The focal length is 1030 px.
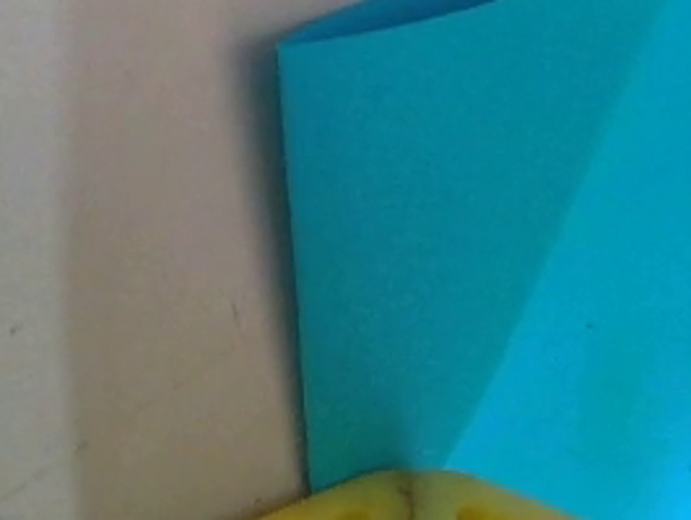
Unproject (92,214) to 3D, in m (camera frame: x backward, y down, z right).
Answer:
(-0.067, -0.003, -0.016)

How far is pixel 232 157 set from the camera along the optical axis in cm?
7.3

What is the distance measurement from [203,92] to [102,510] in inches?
1.19

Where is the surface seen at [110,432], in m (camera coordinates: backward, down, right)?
(-0.074, 0.012, -0.016)

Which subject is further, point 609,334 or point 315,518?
point 609,334

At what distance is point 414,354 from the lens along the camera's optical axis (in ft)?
0.295

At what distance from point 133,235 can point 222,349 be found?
0.013 m

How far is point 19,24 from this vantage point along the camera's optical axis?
0.060 metres

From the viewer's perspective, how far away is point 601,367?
11.3 centimetres

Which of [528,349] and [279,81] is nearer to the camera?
[279,81]

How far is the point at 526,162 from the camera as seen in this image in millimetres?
92

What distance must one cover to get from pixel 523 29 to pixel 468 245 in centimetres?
2.0

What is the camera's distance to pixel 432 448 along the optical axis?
0.316ft

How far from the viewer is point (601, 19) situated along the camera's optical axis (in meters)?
0.093

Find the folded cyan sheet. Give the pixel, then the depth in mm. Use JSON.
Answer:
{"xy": [603, 227], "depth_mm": 105}

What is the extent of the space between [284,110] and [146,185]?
11 millimetres

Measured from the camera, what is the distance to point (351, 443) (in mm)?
89

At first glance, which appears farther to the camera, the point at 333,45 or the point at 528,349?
the point at 528,349
